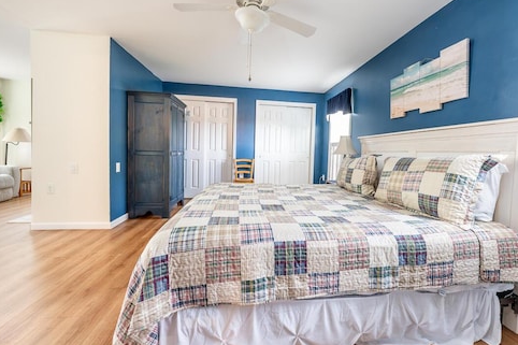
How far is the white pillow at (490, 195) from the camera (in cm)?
160.5
